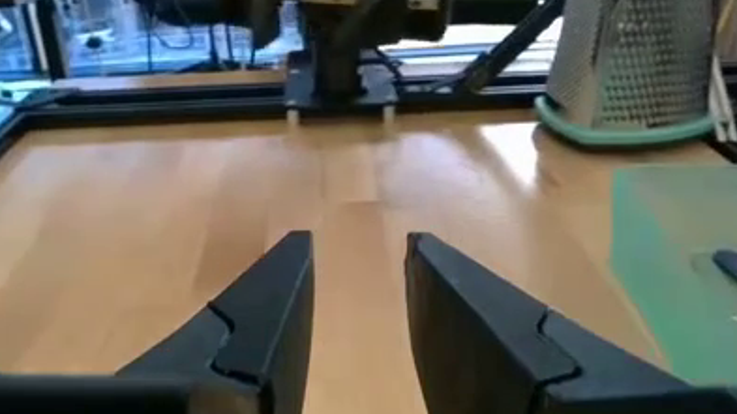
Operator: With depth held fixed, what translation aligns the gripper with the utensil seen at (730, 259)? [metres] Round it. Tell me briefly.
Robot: About 0.29 metres to the right and 0.16 metres down.
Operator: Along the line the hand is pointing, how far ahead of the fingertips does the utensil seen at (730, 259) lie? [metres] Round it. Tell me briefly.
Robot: Approximately 0.27 metres.
